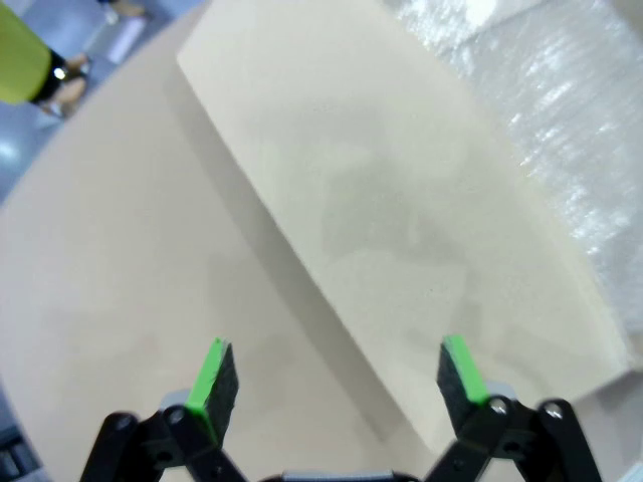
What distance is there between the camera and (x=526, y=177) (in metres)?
0.14

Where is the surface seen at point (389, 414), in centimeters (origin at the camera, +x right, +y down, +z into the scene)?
(4.8, 11.8, 23.5)

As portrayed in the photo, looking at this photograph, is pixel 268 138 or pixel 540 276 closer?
pixel 540 276

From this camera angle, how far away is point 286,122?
20.4 cm

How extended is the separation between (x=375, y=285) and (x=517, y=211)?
0.275 feet

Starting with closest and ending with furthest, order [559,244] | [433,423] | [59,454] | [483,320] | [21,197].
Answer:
[559,244] → [483,320] → [433,423] → [59,454] → [21,197]

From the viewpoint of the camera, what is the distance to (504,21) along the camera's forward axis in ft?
0.80

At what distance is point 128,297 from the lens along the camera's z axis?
0.27 meters

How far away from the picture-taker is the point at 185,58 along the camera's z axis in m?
0.24

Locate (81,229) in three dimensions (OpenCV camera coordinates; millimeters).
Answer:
(-220, -16, 285)

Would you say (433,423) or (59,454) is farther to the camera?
(59,454)

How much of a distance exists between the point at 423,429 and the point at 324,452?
0.280ft

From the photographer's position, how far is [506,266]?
6.06 inches

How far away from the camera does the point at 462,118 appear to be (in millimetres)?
152

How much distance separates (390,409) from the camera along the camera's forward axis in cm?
23.5

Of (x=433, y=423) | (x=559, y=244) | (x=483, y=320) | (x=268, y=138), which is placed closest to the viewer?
(x=559, y=244)

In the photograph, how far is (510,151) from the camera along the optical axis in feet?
0.47

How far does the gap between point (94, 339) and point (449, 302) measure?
0.29 m

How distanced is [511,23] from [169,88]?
30.7cm

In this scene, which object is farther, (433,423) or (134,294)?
(134,294)

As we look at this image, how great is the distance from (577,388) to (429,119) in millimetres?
153

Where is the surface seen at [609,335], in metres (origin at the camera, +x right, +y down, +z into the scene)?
(0.135, 0.042, 0.129)

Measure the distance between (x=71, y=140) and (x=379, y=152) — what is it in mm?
312
